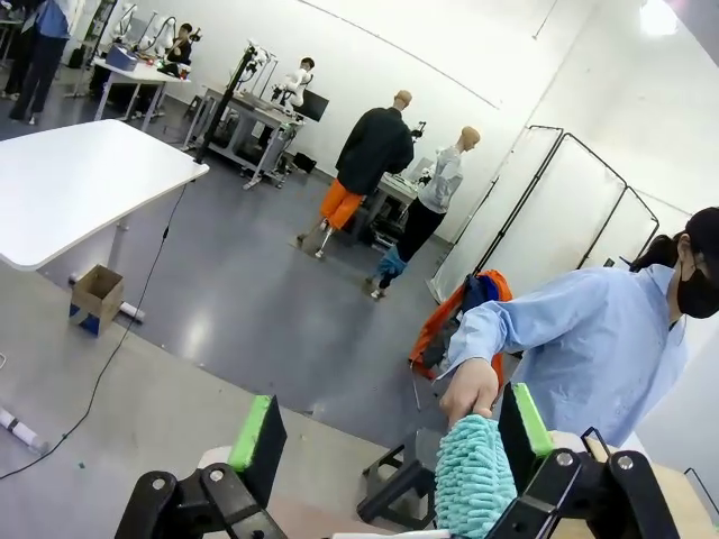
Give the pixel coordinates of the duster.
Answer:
(472, 489)

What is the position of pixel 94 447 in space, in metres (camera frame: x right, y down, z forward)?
(-1.039, 0.674, 1.259)

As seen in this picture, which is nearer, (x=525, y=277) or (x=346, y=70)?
(x=525, y=277)

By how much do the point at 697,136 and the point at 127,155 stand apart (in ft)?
15.295

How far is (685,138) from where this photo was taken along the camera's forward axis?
3071 mm

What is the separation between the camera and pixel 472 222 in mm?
5078

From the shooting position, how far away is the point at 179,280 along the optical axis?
100.36 inches

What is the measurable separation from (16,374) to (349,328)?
240.4 cm

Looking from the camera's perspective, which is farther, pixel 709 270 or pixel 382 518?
pixel 382 518

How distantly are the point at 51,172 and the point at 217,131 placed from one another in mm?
4980

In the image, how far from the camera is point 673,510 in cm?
42.9

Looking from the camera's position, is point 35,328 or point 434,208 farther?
point 434,208

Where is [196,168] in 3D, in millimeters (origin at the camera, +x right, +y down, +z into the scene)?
(-703, -458, 1614)

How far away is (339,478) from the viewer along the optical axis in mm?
1864

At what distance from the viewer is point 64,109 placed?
155.59 inches

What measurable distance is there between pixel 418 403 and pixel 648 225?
287.4 cm

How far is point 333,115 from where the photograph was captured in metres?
6.443

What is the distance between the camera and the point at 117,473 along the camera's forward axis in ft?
4.046
